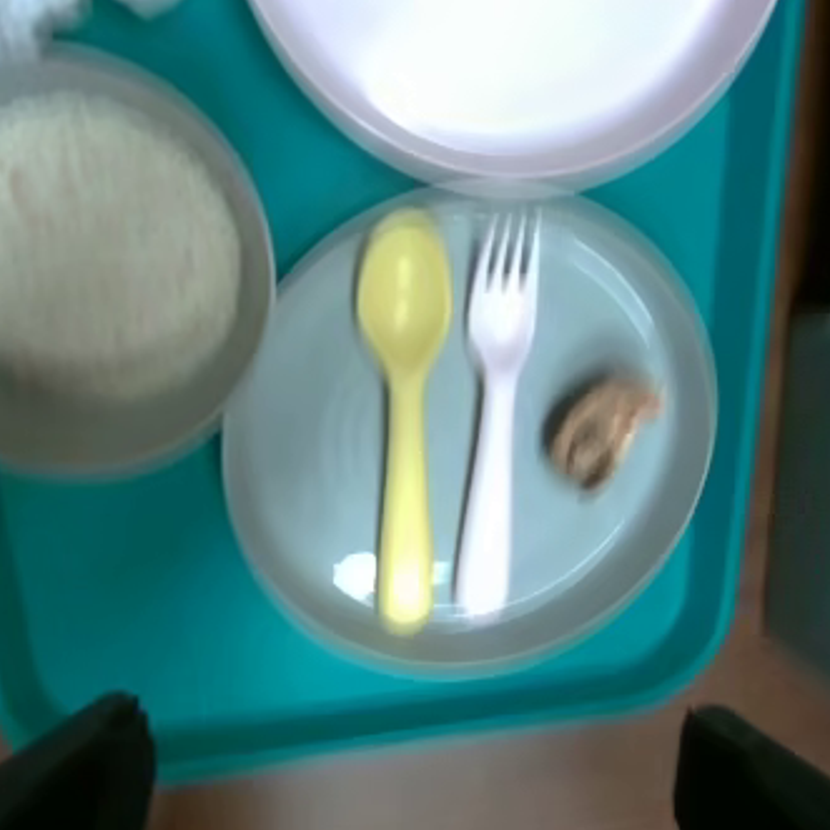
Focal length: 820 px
Operator: The grey bowl @ (48, 435) on the left side of the tool?
Robot: yes
Operator: Does the small brown food scrap lie left or right of the jaws? Answer in a sentence.
Robot: For the small brown food scrap, it's right.
Operator: With 40 cm more along my pointing direction, would I still be short of the grey bowl @ (48, 435)?
Robot: no
Operator: What's the distance from my viewpoint to the small brown food scrap? Tell me briefly.
Robot: Somewhere near 30.5 cm.
